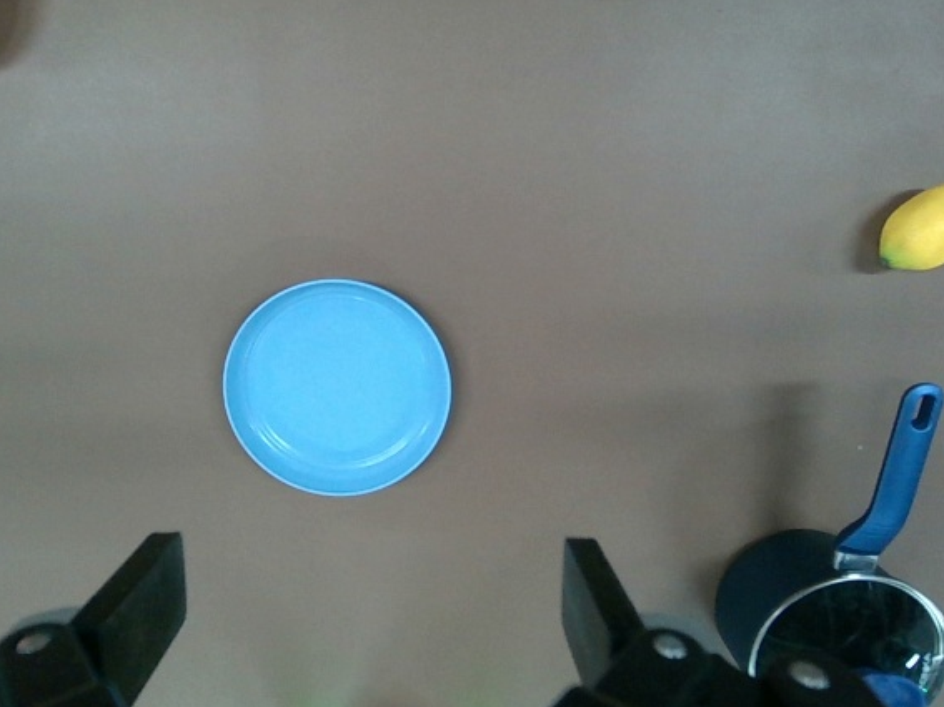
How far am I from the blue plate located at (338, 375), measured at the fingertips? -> 415 millimeters.
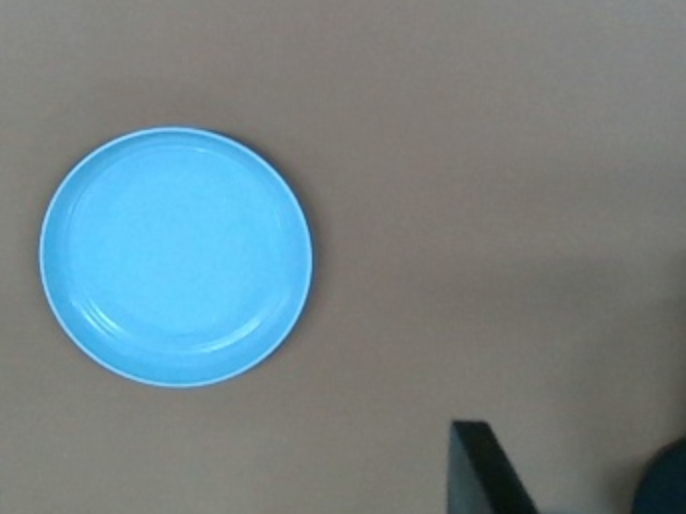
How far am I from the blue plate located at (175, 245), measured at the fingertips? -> 419 millimeters.
